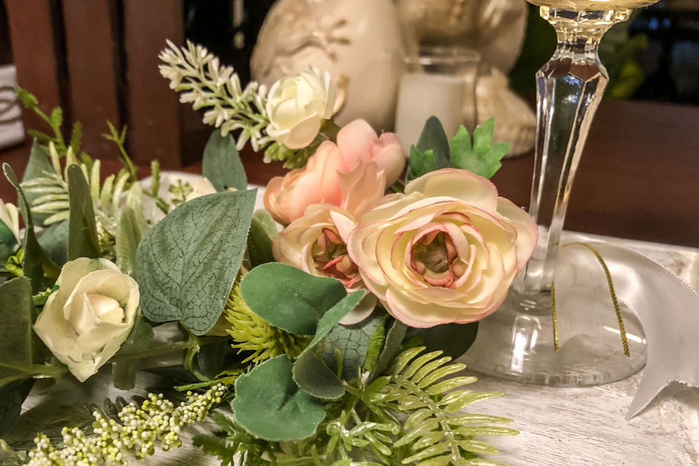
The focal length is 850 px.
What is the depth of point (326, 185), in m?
0.28
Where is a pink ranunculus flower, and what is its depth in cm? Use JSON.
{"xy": [441, 247], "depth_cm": 25.6}
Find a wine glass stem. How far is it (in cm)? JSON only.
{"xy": [561, 136], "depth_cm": 30.9}
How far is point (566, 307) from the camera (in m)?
0.35
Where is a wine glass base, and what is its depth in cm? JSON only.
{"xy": [540, 358], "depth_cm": 31.8}
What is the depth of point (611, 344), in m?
0.33
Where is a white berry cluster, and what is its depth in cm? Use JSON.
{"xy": [115, 439], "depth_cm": 24.7}
